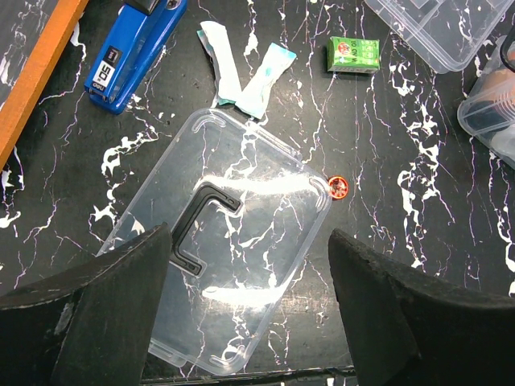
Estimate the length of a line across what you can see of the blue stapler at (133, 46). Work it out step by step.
True size ≈ 5.0 cm
Edges: (109, 32), (154, 60)
Apparent size = √((154 − 109)² + (60 − 32)²) = 53 px
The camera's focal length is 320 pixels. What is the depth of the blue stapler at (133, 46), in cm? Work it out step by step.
Depth = focal length × true size ÷ apparent size = 320 × 5.0 ÷ 53 = 30.2 cm
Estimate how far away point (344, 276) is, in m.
0.12
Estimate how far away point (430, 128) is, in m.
0.38
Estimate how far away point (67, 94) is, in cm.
30.0
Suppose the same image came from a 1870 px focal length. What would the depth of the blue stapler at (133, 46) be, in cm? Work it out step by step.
Depth = focal length × true size ÷ apparent size = 1870 × 5.0 ÷ 53 = 176.4 cm
